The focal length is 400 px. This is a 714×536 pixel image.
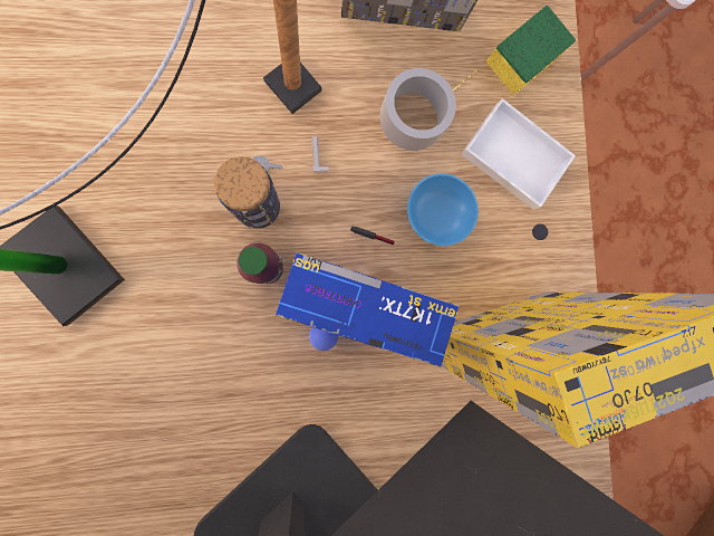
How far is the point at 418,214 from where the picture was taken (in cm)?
58.1

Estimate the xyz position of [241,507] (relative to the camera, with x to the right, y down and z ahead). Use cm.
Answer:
(-15.4, 31.8, 52.6)

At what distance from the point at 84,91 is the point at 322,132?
329 millimetres

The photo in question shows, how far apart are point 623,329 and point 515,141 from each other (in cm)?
37.2

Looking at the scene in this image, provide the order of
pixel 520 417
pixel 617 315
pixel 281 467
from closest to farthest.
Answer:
pixel 617 315, pixel 281 467, pixel 520 417

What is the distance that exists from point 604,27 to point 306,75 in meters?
1.666

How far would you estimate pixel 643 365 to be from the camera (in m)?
0.287

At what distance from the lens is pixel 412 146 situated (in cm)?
57.4

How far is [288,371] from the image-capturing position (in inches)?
21.73

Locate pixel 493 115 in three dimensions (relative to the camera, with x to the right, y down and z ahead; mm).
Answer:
(208, -232, 603)

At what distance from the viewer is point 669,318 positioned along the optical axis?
0.319m

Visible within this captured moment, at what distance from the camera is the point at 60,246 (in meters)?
0.514

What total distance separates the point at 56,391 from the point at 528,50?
0.801 m

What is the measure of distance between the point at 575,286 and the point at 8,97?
845 mm

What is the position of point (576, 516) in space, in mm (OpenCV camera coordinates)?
(137, 155, 247)

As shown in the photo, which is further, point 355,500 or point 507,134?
point 507,134

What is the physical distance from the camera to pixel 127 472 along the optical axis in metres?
0.522

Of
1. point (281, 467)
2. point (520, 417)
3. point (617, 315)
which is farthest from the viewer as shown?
point (520, 417)

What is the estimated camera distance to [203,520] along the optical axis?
520 mm

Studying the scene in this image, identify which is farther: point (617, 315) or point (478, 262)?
point (478, 262)

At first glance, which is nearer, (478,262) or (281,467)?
(281,467)

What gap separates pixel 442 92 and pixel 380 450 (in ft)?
1.680

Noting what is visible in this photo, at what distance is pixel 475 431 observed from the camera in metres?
0.397
